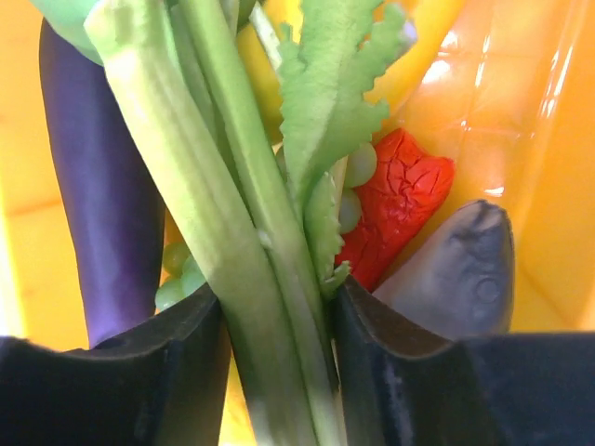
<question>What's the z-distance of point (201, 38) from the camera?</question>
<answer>Around 0.092 m.</answer>
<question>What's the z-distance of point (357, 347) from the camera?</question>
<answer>Around 0.079 m.</answer>
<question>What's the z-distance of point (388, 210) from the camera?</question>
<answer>Around 0.140 m.</answer>
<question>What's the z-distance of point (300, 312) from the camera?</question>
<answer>Around 0.107 m.</answer>
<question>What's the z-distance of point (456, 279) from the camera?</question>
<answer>Around 0.124 m.</answer>
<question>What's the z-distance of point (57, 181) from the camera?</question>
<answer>Around 0.175 m.</answer>
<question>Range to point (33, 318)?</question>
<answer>Around 0.180 m.</answer>
